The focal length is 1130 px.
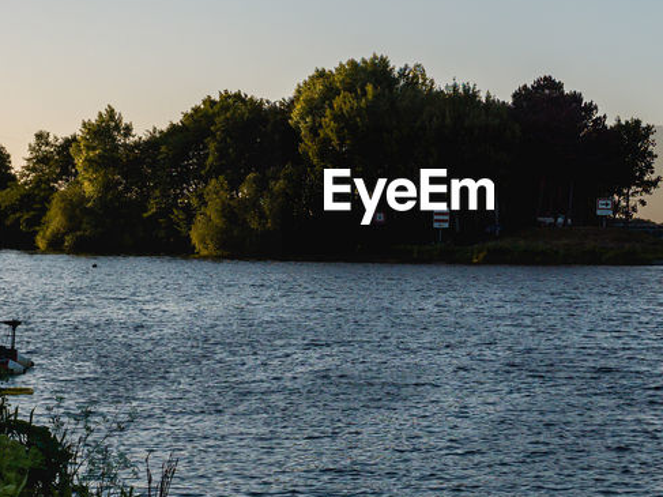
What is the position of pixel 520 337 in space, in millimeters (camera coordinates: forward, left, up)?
(54816, -9264, -4347)

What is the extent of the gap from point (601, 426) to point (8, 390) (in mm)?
16082

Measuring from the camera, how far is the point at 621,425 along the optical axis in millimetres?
29860

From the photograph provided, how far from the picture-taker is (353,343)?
51.6 metres

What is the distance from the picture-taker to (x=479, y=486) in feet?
75.0

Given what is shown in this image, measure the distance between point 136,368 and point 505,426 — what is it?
17380 mm

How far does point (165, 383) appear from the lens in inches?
1525

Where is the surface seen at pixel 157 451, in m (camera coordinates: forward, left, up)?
(26.83, 3.76, -4.52)

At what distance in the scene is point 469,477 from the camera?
2376 centimetres

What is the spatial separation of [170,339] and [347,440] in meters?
26.3

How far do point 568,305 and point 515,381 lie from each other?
4065 centimetres

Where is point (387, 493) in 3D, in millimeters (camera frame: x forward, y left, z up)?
(22282, -1139, -4725)

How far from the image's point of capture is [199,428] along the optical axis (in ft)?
98.5

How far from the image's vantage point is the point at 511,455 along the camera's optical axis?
2599 centimetres

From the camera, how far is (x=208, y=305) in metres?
74.6

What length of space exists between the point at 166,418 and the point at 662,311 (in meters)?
49.7

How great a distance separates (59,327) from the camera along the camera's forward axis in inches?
2368
